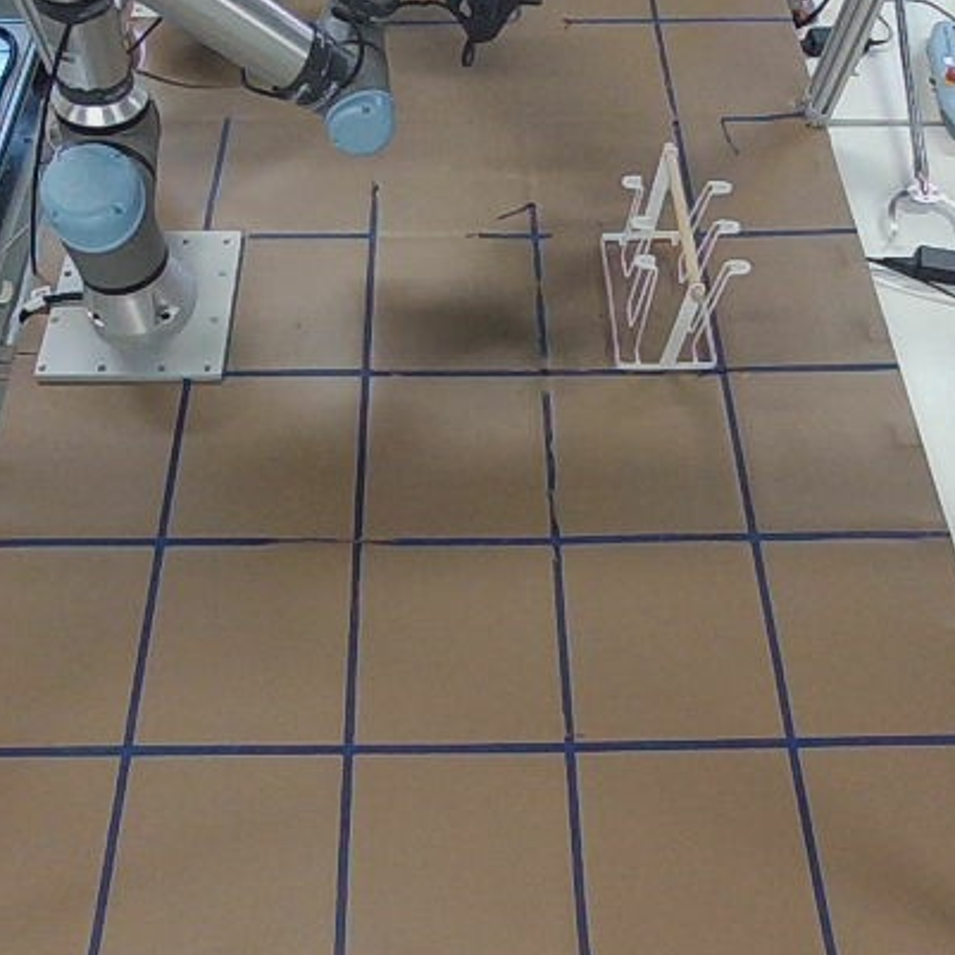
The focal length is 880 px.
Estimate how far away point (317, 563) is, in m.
1.050
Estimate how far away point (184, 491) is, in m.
1.095
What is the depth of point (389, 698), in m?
0.972
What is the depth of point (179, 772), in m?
0.936
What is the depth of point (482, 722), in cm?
95.7
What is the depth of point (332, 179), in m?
1.355
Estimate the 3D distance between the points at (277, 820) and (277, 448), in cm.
43.5
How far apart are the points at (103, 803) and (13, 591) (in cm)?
27.4
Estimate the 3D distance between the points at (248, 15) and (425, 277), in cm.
47.9
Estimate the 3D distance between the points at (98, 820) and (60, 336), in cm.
61.9
